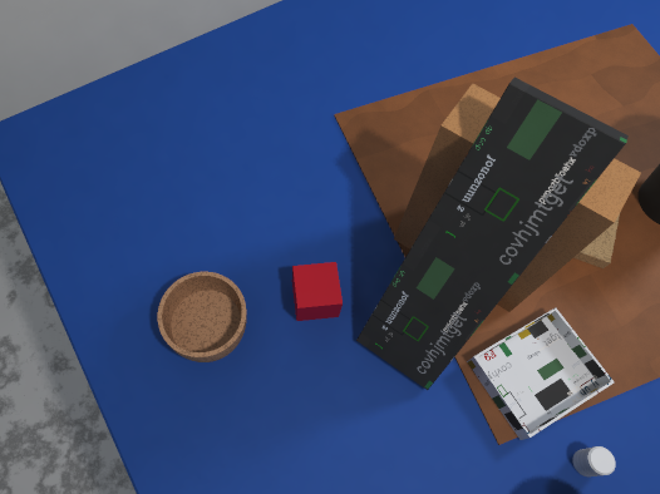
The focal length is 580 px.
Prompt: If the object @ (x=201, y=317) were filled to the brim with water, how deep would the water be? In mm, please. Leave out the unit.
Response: 27

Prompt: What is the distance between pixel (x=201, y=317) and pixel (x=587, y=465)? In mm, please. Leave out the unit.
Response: 299

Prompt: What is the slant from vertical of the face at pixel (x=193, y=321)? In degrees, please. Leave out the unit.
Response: 90

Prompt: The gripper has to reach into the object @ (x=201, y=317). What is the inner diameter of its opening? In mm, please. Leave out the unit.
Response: 60

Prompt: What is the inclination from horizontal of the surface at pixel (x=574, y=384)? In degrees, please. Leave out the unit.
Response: 0

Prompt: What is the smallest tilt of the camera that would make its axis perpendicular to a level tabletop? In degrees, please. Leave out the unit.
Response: 24

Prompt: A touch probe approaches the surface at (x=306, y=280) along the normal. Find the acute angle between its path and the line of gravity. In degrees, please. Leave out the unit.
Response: 0

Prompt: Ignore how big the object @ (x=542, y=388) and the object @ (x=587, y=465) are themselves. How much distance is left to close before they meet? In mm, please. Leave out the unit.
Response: 26

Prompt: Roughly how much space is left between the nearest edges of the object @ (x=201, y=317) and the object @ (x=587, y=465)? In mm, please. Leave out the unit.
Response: 257

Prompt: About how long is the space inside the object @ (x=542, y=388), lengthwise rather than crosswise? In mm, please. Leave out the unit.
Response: 76

